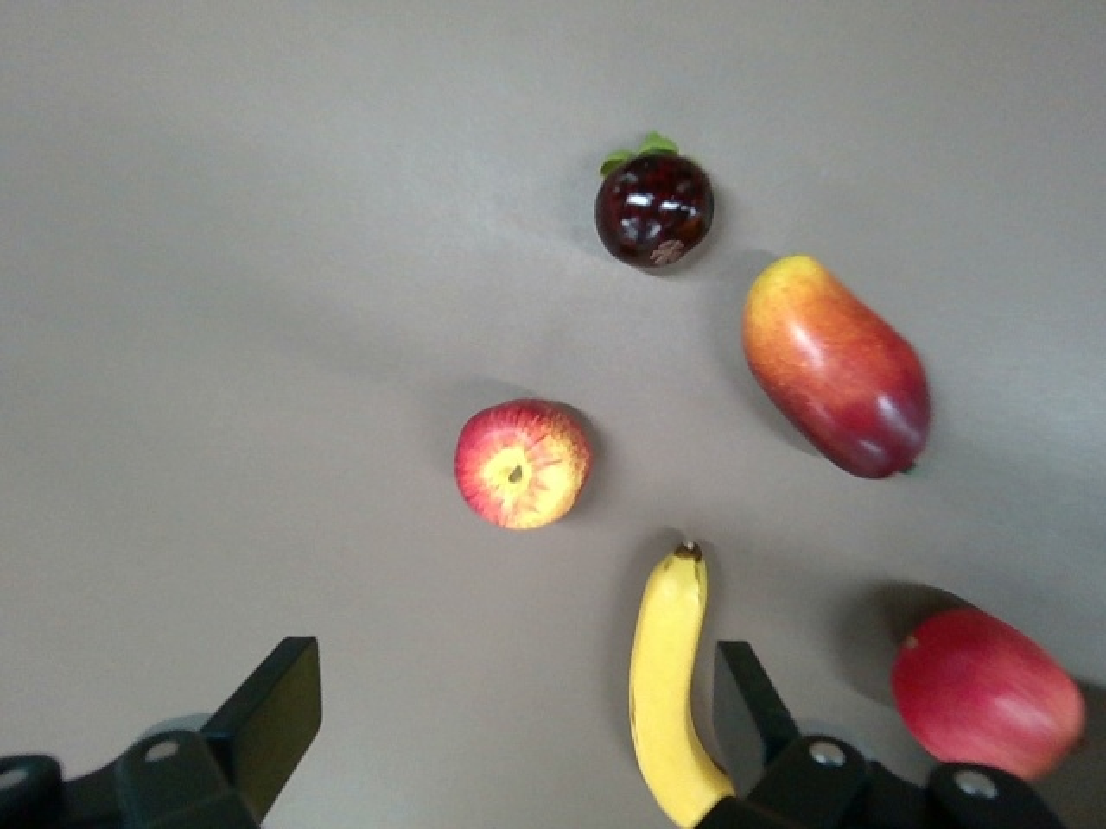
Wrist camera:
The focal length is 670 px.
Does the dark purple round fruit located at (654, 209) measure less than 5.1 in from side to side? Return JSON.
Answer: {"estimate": true}
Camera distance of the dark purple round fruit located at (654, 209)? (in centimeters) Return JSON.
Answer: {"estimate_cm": 33.0}
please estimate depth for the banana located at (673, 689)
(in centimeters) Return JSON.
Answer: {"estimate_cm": 38.3}
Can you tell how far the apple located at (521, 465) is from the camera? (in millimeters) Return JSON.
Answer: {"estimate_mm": 352}
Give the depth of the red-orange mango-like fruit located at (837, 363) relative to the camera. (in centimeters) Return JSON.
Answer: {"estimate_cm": 31.6}
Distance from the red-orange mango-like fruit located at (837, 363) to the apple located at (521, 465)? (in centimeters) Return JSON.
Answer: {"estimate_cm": 16.4}
